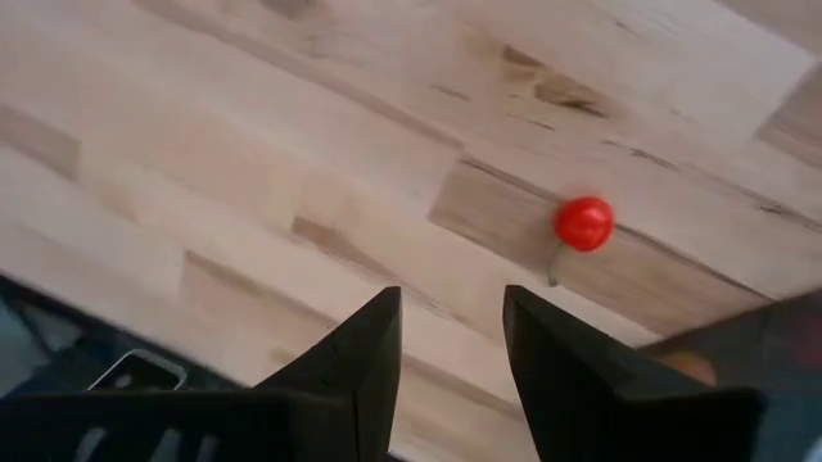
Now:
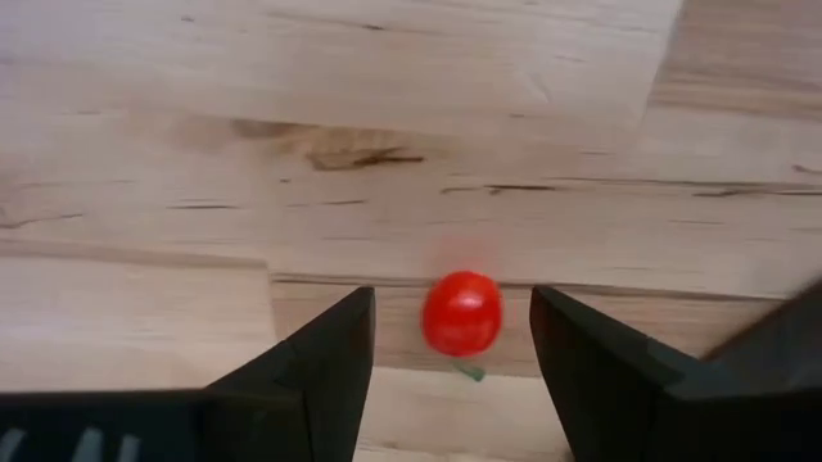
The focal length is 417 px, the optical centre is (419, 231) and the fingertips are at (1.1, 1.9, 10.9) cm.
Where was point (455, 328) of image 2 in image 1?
[575, 229]
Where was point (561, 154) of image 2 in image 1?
[689, 147]
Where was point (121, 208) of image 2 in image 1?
[395, 72]
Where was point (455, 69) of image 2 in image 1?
[655, 69]
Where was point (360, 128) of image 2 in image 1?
[579, 83]
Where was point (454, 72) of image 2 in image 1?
[653, 71]
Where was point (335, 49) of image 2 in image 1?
[594, 29]
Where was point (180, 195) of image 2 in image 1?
[440, 79]
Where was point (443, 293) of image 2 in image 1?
[577, 205]
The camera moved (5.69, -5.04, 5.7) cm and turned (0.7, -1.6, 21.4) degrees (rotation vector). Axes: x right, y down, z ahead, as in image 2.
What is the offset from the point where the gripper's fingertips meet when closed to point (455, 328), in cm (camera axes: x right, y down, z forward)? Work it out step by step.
In image 1: (575, 229)
Lens distortion: small
With the camera's turn undone = (575, 229) rotated by (-0.7, 1.6, -21.4) degrees = (577, 174)
Shift in y = 174 - 328 = -154 px
Pixels from centre = 174 - 231 = -57 px
Depth = (focal length * move down - pixels from centre * move ahead) / shift = (417 * (-5.04) - (-57) * 5.7) / (-154) = (-2101.68 - (-324.9)) / (-154) = -1776.78 / (-154) = 11.5 cm
Right of the camera = (x - centre x) * depth / focal length = (455 - 419) * 11.5 / 417 = 1.0 cm
Down from the camera = (y - centre y) * depth / focal length = (328 - 231) * 11.5 / 417 = 2.7 cm
Offset = (right, down, depth) - fingertips = (1.0, 2.7, 11.5) - (1.1, 1.9, 10.9) = (-0.1, 0.8, 0.6) cm
Would closing now pinch that exact spot? maybe
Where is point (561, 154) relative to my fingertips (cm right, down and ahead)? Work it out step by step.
In image 1: (689, 147)
Lens distortion: small
With the camera's turn undone = (689, 147) rotated by (-0.7, 1.6, -21.4) degrees = (655, 55)
Shift in y = 55 - 154 = -99 px
Pixels from centre = 55 - 231 = -176 px
Depth = (focal length * move down - pixels from centre * move ahead) / shift = (417 * (-5.04) - (-176) * 5.7) / (-99) = (-2101.68 - (-1003.2)) / (-99) = -1098.48 / (-99) = 11.1 cm
Right of the camera = (x - centre x) * depth / focal length = (561 - 419) * 11.1 / 417 = 3.8 cm
Down from the camera = (y - centre y) * depth / focal length = (154 - 231) * 11.1 / 417 = -2.0 cm
Offset = (right, down, depth) - fingertips = (3.8, -2.0, 11.1) - (1.1, 1.9, 10.9) = (2.7, -3.9, 0.2) cm
Would closing now pinch that exact spot? no
